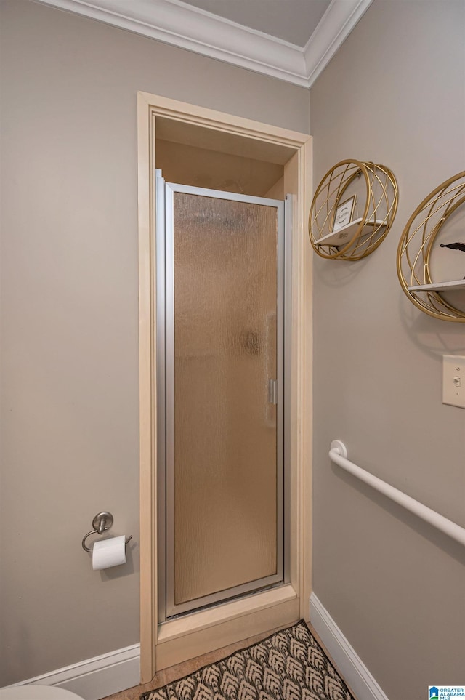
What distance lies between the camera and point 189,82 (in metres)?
1.16

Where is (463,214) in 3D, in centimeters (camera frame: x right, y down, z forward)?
(55, -32, 72)

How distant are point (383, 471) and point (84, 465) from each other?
1013mm

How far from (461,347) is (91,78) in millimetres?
1425

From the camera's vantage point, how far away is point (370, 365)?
103 cm

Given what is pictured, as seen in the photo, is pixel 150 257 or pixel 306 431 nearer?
pixel 150 257

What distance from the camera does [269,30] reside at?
3.88 ft

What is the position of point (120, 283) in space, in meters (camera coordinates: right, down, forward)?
(-0.41, -0.24, 1.10)

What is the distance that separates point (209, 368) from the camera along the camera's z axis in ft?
4.25

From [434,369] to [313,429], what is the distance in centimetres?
66

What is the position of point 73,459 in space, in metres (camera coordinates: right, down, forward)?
(-0.56, 0.38, 1.06)

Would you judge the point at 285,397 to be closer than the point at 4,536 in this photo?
No

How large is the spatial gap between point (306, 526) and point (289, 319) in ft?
3.09

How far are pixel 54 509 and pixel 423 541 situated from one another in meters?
1.16

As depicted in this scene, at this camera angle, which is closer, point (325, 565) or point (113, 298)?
point (113, 298)

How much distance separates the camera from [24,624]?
102cm

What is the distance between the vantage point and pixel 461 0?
711 millimetres

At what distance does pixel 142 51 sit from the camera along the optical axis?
3.62 ft

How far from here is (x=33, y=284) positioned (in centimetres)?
100

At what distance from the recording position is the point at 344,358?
116cm

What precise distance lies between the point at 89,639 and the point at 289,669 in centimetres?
76
